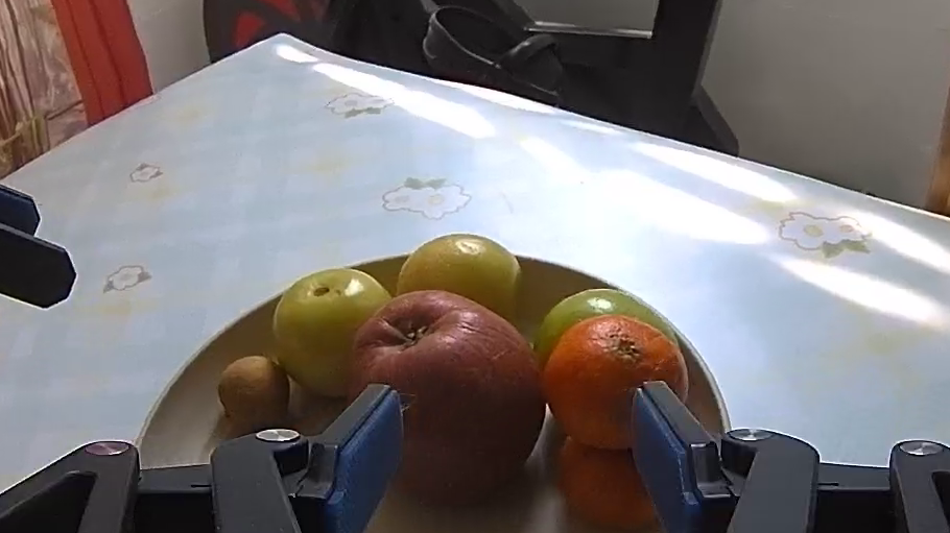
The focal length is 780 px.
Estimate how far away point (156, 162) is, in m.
0.473
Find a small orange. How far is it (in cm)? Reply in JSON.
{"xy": [600, 361], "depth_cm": 20.8}
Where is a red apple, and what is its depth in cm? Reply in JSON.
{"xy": [460, 370], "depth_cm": 21.8}
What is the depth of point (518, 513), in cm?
23.9
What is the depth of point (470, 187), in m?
0.416
